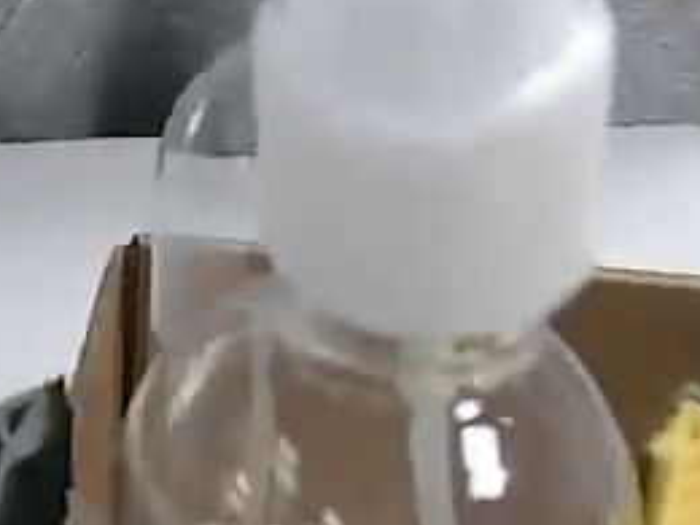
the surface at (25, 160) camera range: 32.8 cm
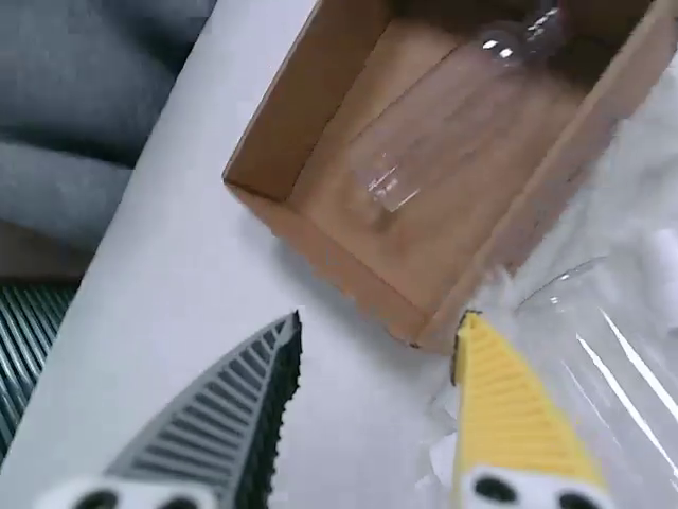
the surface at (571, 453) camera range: 8.3 cm
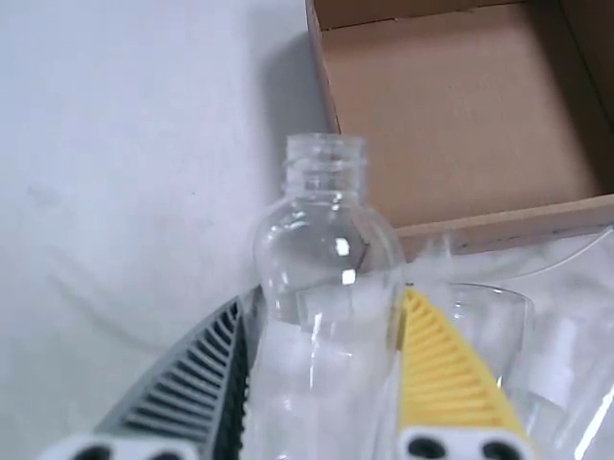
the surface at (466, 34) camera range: 27.1 cm
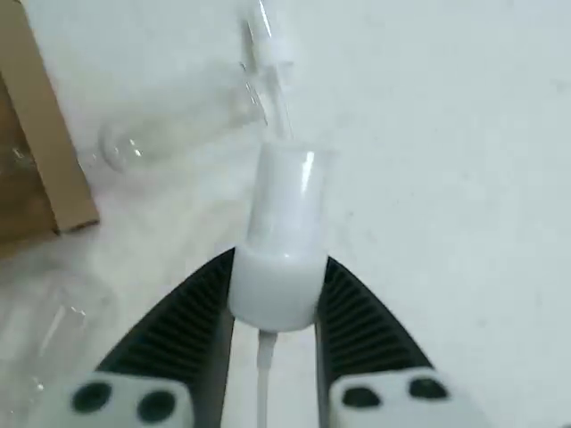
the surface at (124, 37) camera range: 26.5 cm
